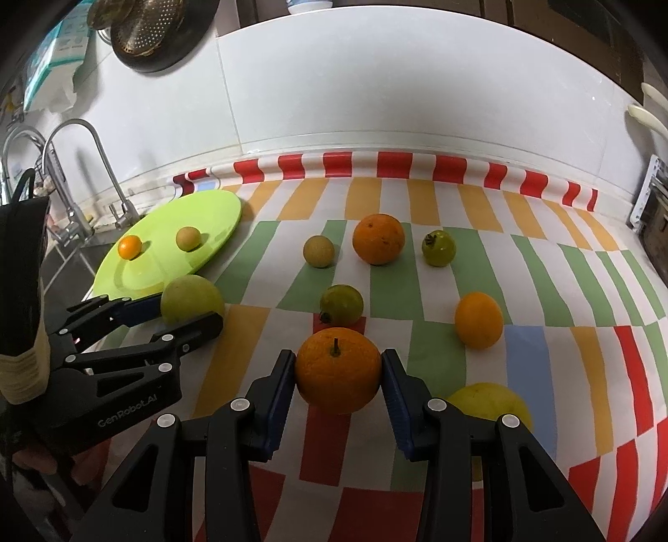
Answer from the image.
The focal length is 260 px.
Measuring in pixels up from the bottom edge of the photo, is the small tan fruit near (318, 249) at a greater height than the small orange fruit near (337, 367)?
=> yes
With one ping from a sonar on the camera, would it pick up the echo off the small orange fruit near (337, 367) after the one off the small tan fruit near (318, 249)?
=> no
